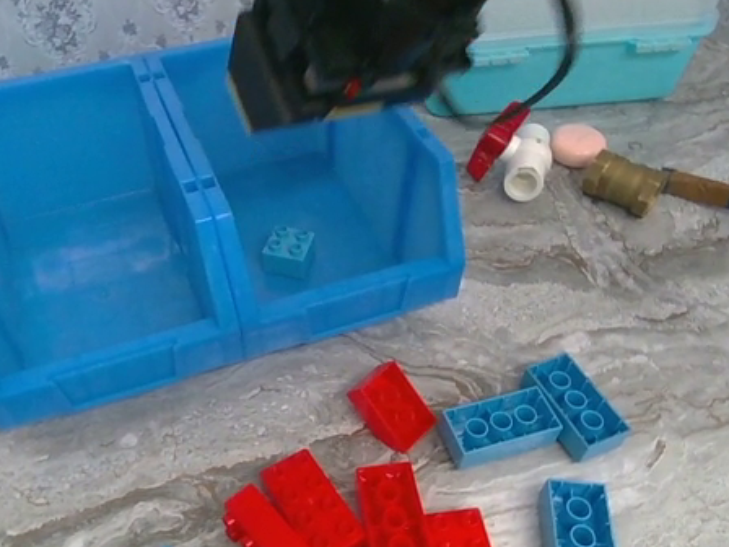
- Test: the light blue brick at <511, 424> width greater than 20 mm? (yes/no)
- yes
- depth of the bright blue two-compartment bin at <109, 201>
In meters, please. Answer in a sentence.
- Looking through the camera, the bright blue two-compartment bin at <109, 201> is about 0.532 m away.
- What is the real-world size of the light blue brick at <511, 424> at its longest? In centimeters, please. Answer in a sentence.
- The estimated length of the light blue brick at <511, 424> is 6.8 cm.
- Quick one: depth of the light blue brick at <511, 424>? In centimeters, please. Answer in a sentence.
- The estimated depth of the light blue brick at <511, 424> from the camera is 37.6 cm.
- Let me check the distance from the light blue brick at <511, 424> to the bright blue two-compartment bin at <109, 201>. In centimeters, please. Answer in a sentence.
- The bright blue two-compartment bin at <109, 201> lies at a distance from the light blue brick at <511, 424> of about 36.7 cm.
